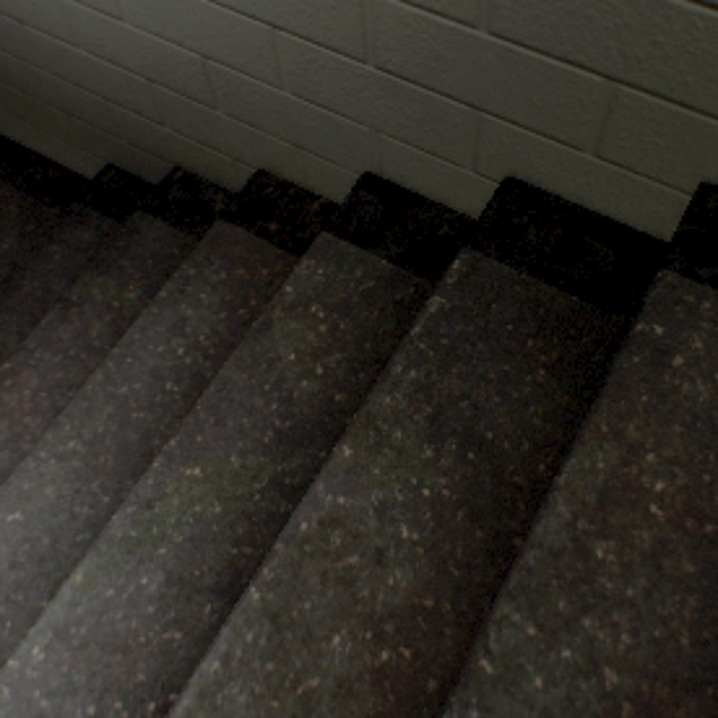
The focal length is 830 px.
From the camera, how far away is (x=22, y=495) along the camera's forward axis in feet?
5.29

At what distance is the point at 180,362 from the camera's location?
171 cm

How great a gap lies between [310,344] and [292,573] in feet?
1.53

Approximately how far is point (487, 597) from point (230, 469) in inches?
19.5

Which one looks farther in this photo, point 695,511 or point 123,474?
point 123,474

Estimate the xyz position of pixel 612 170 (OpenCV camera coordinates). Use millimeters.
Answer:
(402, -303, 1288)

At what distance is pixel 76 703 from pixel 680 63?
1.25 m

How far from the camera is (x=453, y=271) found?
1360mm

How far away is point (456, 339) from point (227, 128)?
85cm

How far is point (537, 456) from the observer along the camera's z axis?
1.23 meters

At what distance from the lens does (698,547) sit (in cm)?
99

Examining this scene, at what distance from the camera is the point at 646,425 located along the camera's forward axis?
1.05 metres

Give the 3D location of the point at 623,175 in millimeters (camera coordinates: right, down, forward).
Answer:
(417, -293, 1285)

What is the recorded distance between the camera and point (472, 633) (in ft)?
3.72

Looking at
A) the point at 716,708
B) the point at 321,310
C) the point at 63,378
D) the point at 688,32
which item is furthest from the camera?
the point at 63,378

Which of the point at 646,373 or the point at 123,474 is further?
the point at 123,474

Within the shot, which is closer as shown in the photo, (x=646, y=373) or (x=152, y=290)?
(x=646, y=373)

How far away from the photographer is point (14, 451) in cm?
184

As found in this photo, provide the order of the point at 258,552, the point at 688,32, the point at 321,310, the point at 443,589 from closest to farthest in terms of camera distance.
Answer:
the point at 688,32 → the point at 443,589 → the point at 258,552 → the point at 321,310

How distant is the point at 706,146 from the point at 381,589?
0.76 metres

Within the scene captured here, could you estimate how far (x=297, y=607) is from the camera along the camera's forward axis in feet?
3.80

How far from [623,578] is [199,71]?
4.23ft

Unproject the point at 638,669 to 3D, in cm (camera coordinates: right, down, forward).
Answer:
(31, 33, 94)
